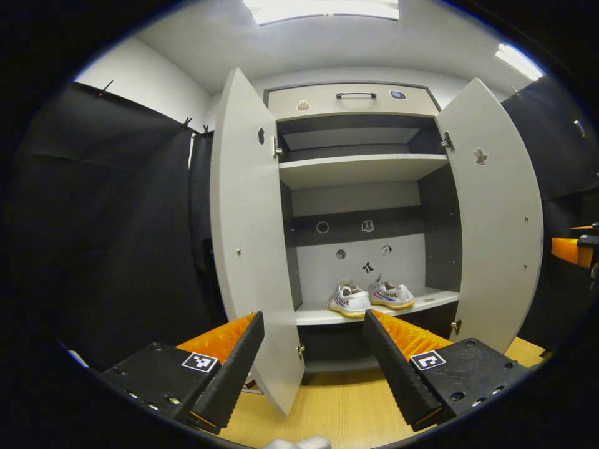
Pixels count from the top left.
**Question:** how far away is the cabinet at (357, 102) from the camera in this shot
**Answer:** Around 442 millimetres

